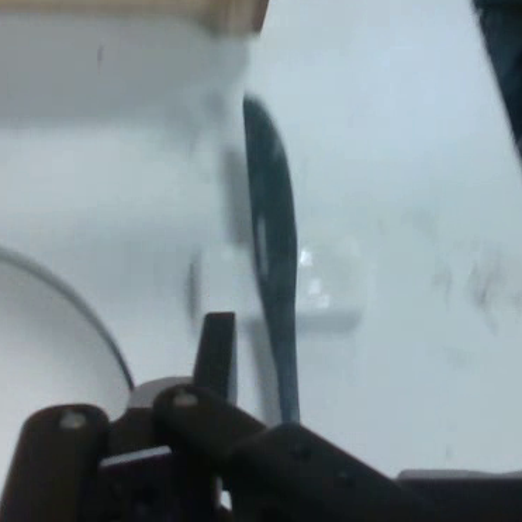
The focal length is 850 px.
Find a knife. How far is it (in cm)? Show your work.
Location: (266, 156)
Endpoints: (255, 260), (296, 257)
Apparent span = √((296 − 255)² + (260 − 257)²) = 41 px
Actual span ≈ 1.7 cm
Distance from the camera = focal length × actual span ÷ apparent span = 850 × 1.7 ÷ 41 = 35.2 cm
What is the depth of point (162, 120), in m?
0.39
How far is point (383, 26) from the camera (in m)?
0.42
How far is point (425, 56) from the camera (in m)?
0.41
